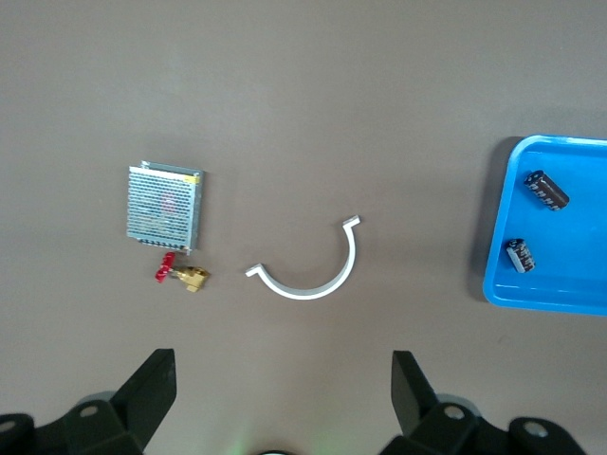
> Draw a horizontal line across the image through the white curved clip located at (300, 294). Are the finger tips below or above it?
Below
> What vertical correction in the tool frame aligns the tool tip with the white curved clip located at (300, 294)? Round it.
Down: 8 centimetres
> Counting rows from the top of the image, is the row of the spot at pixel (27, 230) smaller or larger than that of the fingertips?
Smaller
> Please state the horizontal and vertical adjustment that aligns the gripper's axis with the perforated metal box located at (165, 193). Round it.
Left: 20 centimetres / up: 8 centimetres
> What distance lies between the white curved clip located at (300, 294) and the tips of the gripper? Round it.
44 centimetres
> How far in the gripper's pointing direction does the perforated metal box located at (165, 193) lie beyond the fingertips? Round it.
39 centimetres
